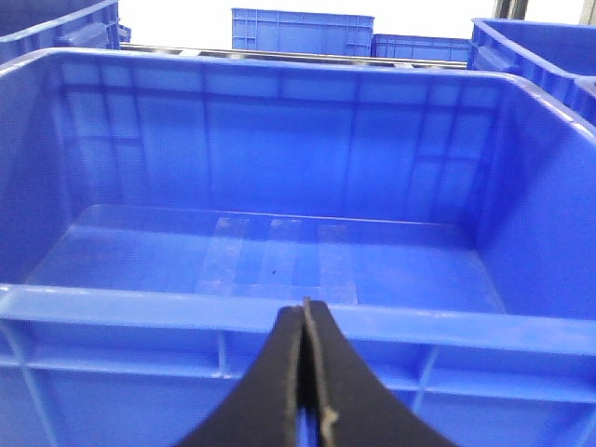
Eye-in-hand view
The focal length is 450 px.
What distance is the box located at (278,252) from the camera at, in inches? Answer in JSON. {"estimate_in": 16.1}
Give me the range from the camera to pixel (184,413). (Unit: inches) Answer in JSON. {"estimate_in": 7.0}
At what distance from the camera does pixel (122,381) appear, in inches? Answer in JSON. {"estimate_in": 6.6}
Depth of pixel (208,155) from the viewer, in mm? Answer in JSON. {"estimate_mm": 426}
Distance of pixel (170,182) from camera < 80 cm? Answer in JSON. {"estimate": true}
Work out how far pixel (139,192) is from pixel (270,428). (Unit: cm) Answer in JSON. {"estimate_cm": 41.6}
